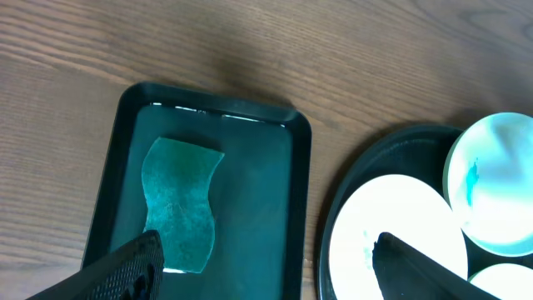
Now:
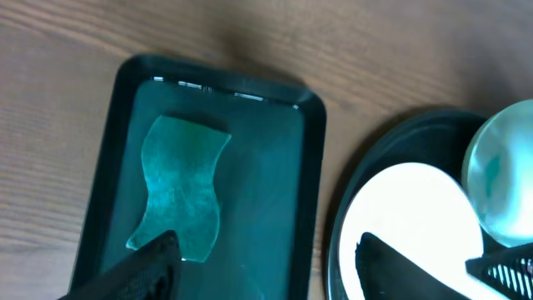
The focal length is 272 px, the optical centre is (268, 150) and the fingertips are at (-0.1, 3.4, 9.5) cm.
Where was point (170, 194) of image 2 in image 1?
[168, 208]
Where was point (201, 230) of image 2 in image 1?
[197, 243]
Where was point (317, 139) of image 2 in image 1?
[304, 155]
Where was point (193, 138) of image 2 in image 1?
[189, 157]
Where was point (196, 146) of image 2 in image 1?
[192, 164]
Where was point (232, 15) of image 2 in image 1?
[224, 45]
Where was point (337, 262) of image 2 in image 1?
[328, 272]
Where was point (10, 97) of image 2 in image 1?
[20, 124]
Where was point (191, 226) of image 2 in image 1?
[188, 239]
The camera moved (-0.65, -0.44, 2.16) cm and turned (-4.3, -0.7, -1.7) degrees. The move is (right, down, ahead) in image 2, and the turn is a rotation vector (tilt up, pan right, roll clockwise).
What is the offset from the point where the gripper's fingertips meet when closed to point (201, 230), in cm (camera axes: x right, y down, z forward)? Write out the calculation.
In image 1: (197, 243)
Lens distortion: small
With the camera's turn undone = (197, 243) rotated by (4.3, 0.7, 1.7) degrees = (200, 218)
Parallax in y = 218 - 230 = -12 px
Pixels from centre = 218 - 150 = 68 px
Depth = (focal length * move down - pixels from centre * move ahead) / parallax = (272 * (-0.44) - 68 * 2.16) / (-12) = (-119.68 - 146.88) / (-12) = -266.56 / (-12) = 22.2 cm
Right of the camera = (x - centre x) * depth / focal length = (201 - 268) * 22.2 / 272 = -5.5 cm
Down from the camera = (y - centre y) * depth / focal length = (230 - 150) * 22.2 / 272 = 6.5 cm
From the fingertips = (right, down, depth) - fingertips = (-5.5, 6.5, 22.2) - (-0.1, 3.4, 9.5) = (-5.4, 3.1, 12.7) cm
Between the fingers? no
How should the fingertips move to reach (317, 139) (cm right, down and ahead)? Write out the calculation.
In image 1: (304, 155)
Lens distortion: small
With the camera's turn undone = (304, 155) rotated by (4.3, 0.7, 1.7) degrees = (308, 136)
Parallax in x = 308 - 317 = -9 px, too small to triangulate
Estimated depth: about 27.6 cm
Right of the camera = (x - centre x) * depth / focal length = (317 - 268) * 27.6 / 272 = 5.0 cm
Down from the camera = (y - centre y) * depth / focal length = (139 - 150) * 27.6 / 272 = -1.1 cm
From the fingertips = (right, down, depth) - fingertips = (5.0, -1.1, 27.6) - (-0.1, 3.4, 9.5) = (5.1, -4.5, 18.1) cm
Between the fingers? no
